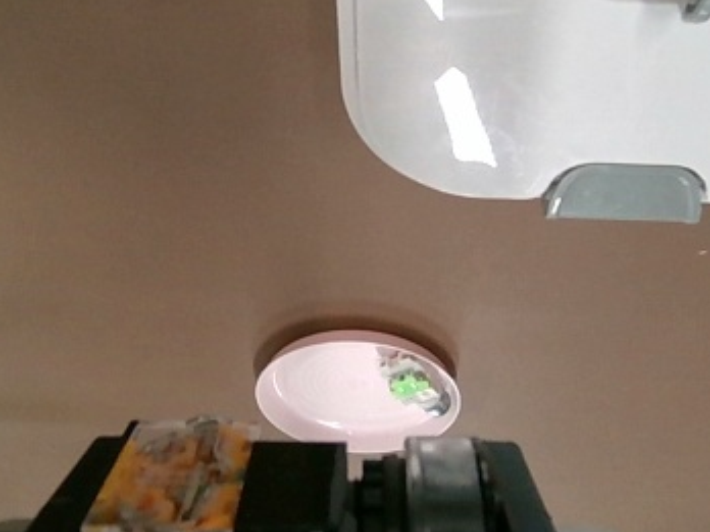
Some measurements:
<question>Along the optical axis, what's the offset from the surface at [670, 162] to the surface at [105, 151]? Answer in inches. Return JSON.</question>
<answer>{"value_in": 8.6}</answer>
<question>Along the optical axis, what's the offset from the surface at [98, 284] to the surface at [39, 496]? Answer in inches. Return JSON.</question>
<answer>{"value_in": 12.1}</answer>
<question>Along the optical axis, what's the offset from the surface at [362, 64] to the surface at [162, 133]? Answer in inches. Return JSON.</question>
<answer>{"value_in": 8.8}</answer>
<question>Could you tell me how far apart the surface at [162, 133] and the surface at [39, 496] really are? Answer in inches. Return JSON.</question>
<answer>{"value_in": 24.1}</answer>
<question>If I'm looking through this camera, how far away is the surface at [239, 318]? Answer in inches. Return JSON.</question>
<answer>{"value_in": 26.2}</answer>
